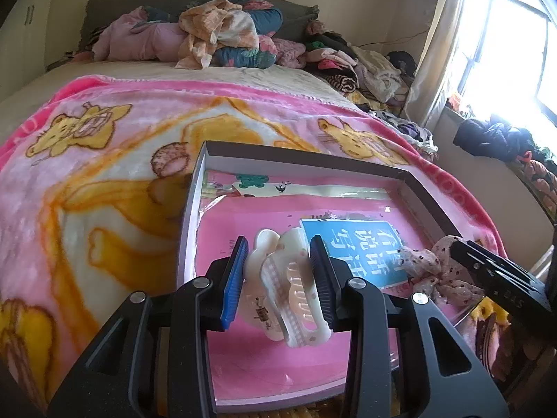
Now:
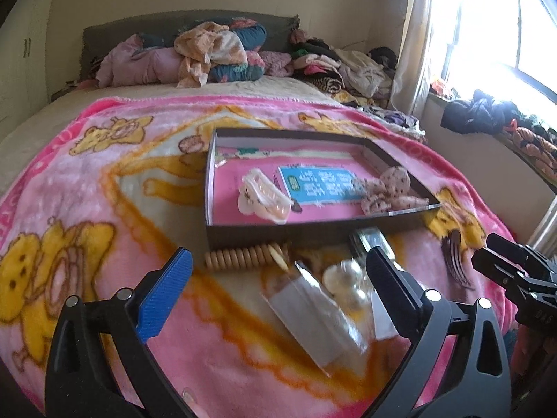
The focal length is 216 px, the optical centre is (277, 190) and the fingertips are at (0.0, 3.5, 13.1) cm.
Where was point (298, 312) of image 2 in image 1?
out of view
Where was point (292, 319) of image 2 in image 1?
out of view
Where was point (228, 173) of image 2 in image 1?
[220, 226]
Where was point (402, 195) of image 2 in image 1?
[457, 280]
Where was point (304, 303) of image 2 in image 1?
out of view
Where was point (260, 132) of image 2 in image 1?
[272, 153]
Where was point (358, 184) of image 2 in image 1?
[407, 257]
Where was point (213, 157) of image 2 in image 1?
[198, 192]
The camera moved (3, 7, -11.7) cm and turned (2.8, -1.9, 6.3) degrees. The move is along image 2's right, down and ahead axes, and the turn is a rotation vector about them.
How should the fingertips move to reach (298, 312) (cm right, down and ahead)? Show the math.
In image 1: out of view, so can't triangulate
Depth by eye ≈ 14.0 cm
Right of the camera ≈ 1.5 cm
Down from the camera ≈ 8.9 cm
From the fingertips = (right, down, depth) - fingertips = (1.5, 8.9, 14.0) - (0.0, 3.5, 13.1) = (1.5, 5.4, 0.9) cm
If I closed now, would that point be between the fingertips? no
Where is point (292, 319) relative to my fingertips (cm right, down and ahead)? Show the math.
In image 1: out of view, so can't triangulate
Depth by eye ≈ 13.8 cm
Right of the camera ≈ 1.1 cm
Down from the camera ≈ 9.4 cm
From the fingertips = (right, down, depth) - fingertips = (1.1, 9.4, 13.8) - (0.0, 3.5, 13.1) = (1.1, 5.9, 0.7) cm
If I closed now, would that point be between the fingertips? no
